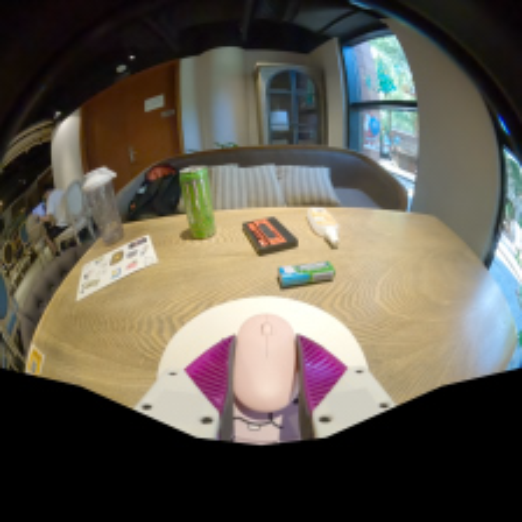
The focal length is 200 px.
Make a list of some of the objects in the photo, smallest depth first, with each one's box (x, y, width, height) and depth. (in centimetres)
1. white round plate: [158, 296, 210, 79], 22.6 cm
2. blue green gum pack: [277, 261, 59, 26], 28.6 cm
3. green can: [179, 165, 35, 75], 34.8 cm
4. clear plastic cup: [84, 168, 40, 77], 35.6 cm
5. black red cassette tape: [242, 217, 56, 37], 38.9 cm
6. white sticker sheet: [77, 235, 81, 66], 39.0 cm
7. white glue bottle: [308, 207, 30, 42], 42.6 cm
8. striped pillow: [177, 163, 65, 51], 106.5 cm
9. striped pillow: [238, 165, 49, 42], 112.2 cm
10. striped pillow: [277, 165, 66, 42], 112.6 cm
11. black backpack: [128, 165, 54, 56], 114.9 cm
12. glass door cabinet: [256, 65, 70, 79], 181.9 cm

